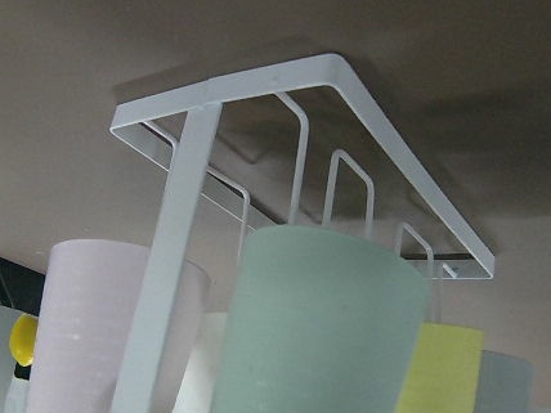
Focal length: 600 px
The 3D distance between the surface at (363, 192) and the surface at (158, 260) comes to 14.6 cm.
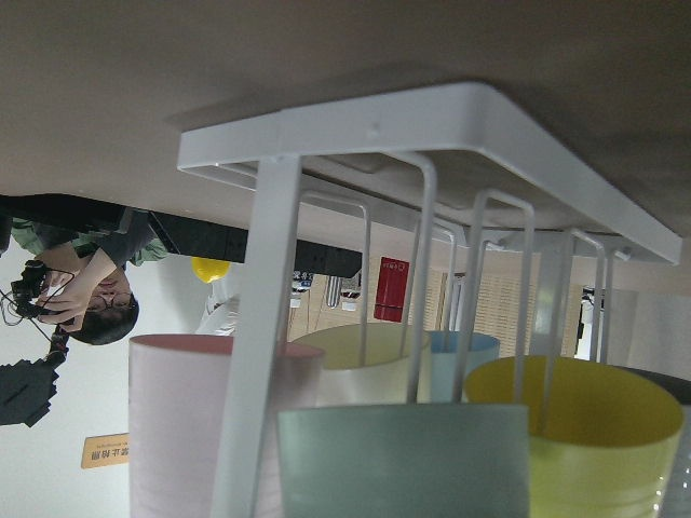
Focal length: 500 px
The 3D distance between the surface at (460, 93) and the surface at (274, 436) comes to 12.0 cm.
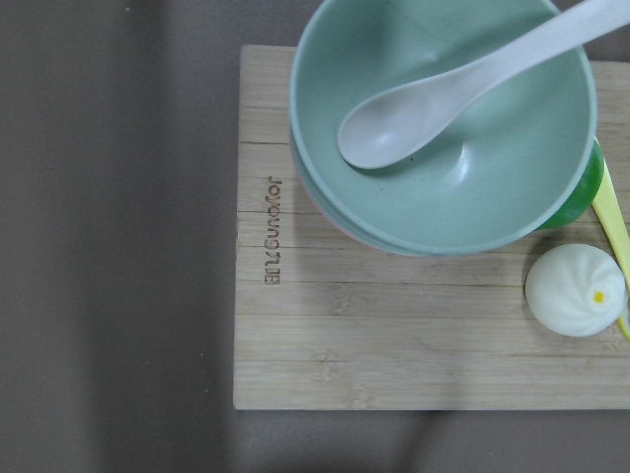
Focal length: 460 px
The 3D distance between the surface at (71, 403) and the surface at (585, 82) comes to 35.3 cm.
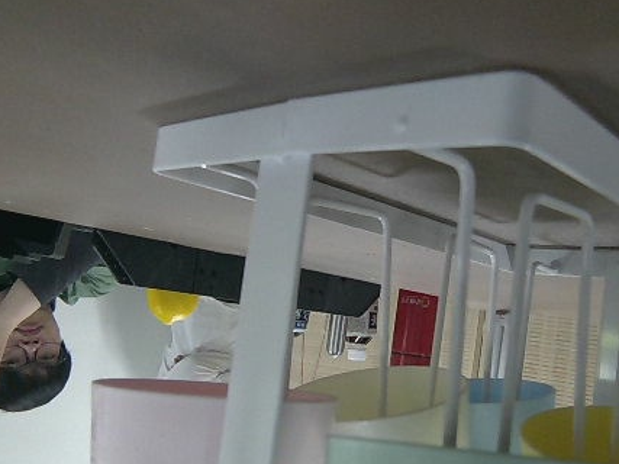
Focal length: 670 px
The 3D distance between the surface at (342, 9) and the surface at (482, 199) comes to 15.2 cm.
